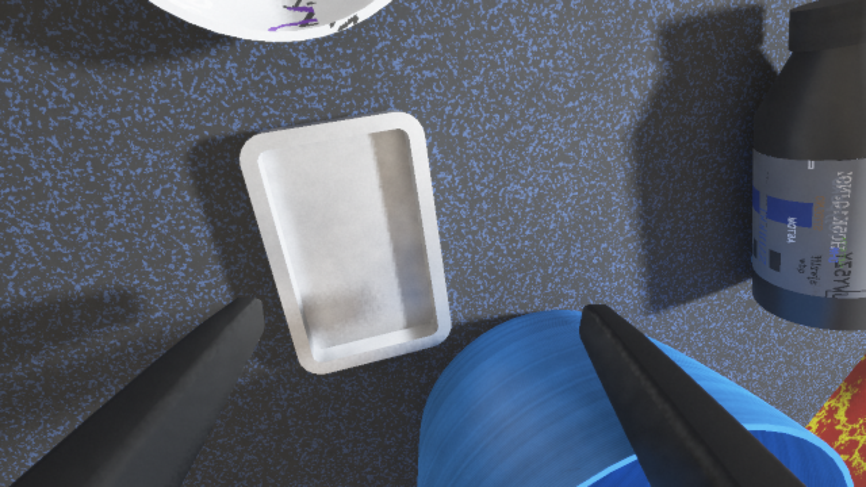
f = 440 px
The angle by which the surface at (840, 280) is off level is 44°.
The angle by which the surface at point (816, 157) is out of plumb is 25°.
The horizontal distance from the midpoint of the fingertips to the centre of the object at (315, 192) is 1.9 centimeters.
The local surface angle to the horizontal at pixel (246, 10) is 55°.
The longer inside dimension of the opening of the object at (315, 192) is 7.6 centimeters.
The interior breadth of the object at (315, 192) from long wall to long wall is 4.6 centimeters.
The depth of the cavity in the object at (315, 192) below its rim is 0.9 centimeters.
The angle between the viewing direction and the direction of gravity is 23°.
